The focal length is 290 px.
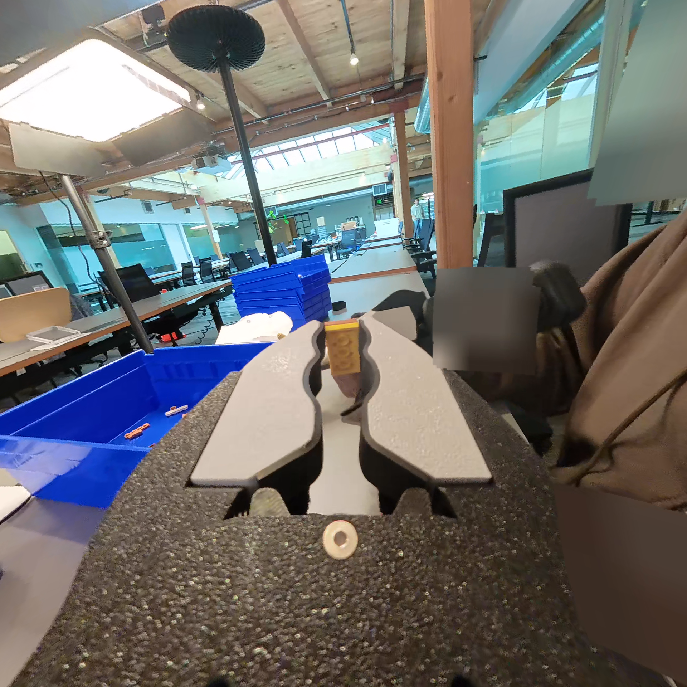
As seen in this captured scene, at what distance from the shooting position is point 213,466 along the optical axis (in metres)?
0.066

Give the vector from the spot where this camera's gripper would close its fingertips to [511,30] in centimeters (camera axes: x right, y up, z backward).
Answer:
(200.0, 370.5, -327.8)

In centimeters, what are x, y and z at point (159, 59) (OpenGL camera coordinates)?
(-224.4, 345.0, -350.7)

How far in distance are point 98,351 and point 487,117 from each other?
19.454ft

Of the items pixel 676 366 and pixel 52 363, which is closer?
pixel 676 366

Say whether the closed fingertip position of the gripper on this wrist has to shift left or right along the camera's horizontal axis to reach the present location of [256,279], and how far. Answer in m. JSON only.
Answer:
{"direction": "left", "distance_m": 0.298}

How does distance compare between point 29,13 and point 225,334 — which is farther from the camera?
point 29,13

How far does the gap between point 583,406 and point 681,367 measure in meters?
0.106

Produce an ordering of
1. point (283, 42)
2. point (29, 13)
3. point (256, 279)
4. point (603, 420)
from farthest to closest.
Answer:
point (283, 42)
point (29, 13)
point (256, 279)
point (603, 420)

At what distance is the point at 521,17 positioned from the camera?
3.172 meters

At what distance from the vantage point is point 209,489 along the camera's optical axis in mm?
62

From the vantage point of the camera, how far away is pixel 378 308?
0.676 feet

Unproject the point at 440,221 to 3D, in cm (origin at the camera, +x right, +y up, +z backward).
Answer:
(54.2, 68.1, -160.7)

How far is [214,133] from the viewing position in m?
4.828

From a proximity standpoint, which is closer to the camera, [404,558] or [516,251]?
[404,558]

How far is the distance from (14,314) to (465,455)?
7.049ft

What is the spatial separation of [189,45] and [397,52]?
167.29 inches

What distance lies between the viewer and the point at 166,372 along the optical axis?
1.566 ft

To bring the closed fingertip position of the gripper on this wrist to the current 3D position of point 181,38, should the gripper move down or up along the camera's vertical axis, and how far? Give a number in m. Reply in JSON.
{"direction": "up", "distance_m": 1.234}

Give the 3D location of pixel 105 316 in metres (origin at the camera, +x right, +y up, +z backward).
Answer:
(-1.743, 0.195, -2.112)

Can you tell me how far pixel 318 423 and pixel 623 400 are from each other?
0.983ft

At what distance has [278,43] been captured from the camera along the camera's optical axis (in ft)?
12.264

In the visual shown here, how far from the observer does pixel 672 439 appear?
19.8cm

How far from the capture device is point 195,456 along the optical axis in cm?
6.8

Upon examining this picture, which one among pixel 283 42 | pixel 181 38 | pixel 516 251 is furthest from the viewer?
pixel 283 42

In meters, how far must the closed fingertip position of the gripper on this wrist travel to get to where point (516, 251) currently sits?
0.831

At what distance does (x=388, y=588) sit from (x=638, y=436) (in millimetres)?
284
